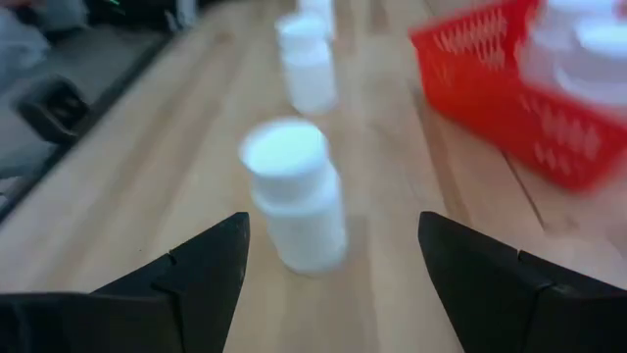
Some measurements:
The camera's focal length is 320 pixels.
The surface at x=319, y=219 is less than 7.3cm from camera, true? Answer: no
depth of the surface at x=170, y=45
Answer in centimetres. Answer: around 48.5cm
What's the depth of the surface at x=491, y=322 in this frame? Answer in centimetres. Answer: around 7.3cm
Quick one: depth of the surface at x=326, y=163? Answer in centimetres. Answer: around 13.5cm
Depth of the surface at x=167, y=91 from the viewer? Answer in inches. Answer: around 14.3in
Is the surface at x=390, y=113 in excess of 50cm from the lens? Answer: no
